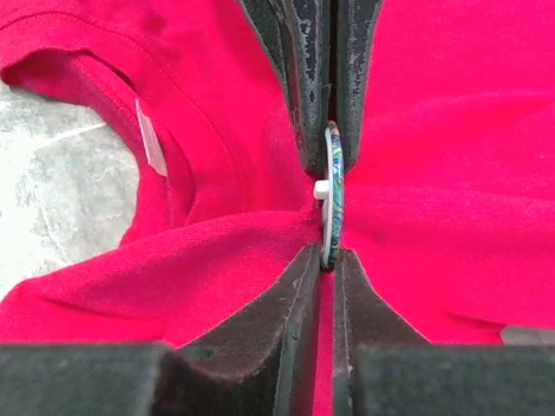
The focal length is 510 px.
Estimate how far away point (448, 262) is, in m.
0.218
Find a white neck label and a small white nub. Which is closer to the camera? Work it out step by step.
White neck label: pixel (149, 137), depth ≈ 21.9 cm
Small white nub: pixel (321, 190), depth ≈ 13.7 cm
Compare the depths: 13.7 < 21.9
Answer: small white nub
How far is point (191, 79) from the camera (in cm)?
25.5
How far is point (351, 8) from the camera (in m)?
0.124
